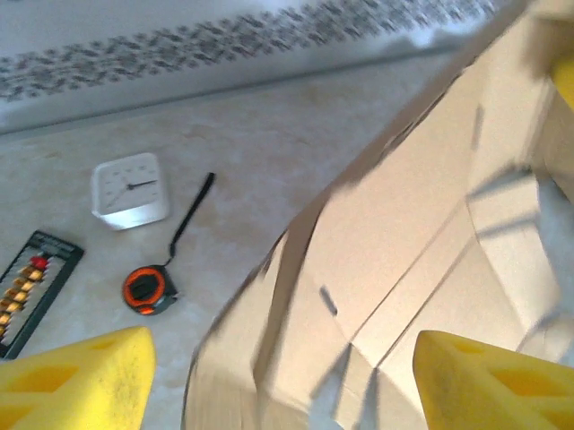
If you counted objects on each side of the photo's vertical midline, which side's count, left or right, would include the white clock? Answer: left
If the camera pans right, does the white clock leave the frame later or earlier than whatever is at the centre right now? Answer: earlier
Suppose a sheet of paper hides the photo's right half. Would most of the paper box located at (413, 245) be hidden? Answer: yes
